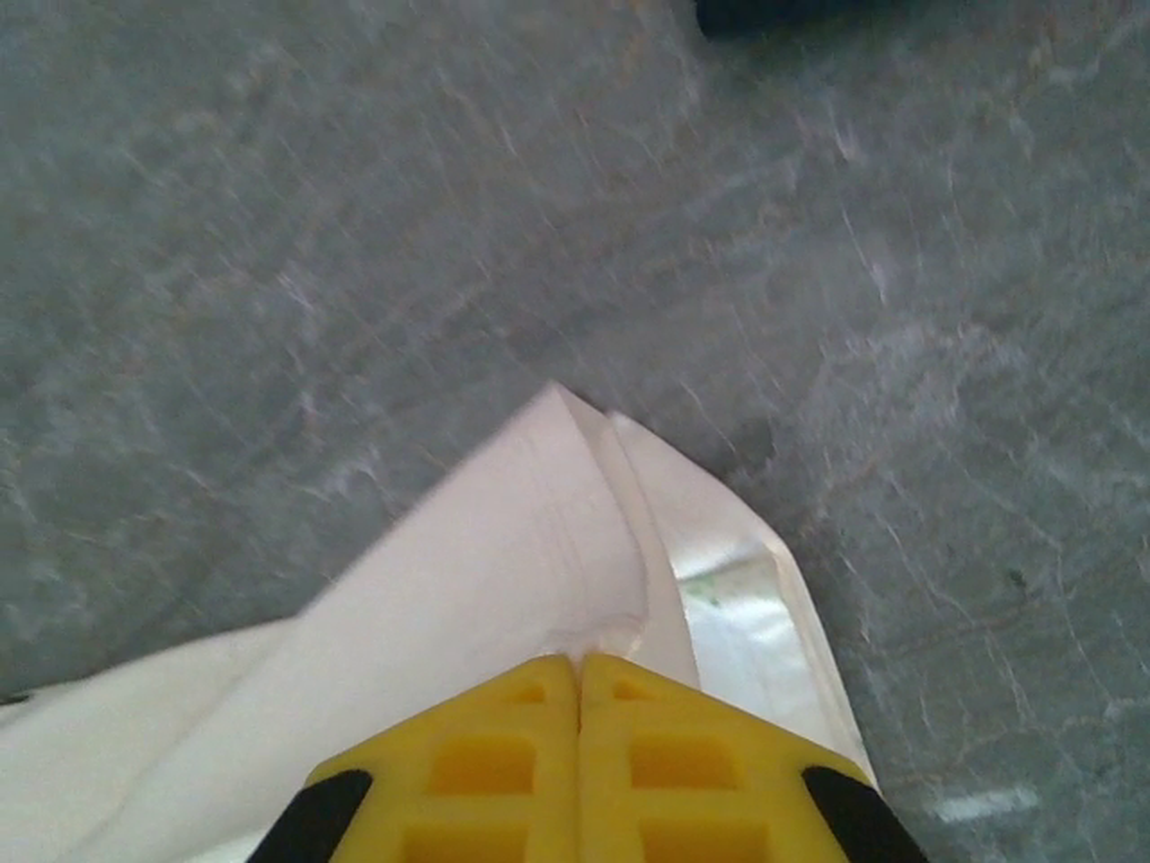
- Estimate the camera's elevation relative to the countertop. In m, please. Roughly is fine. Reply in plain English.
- The lens's height over the countertop is 0.21 meters.
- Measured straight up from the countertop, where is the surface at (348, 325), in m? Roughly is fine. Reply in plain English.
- Measured up from the countertop, the surface at (348, 325) is at 0.00 meters.
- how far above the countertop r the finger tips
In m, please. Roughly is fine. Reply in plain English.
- The tool tip's height over the countertop is 0.12 meters.
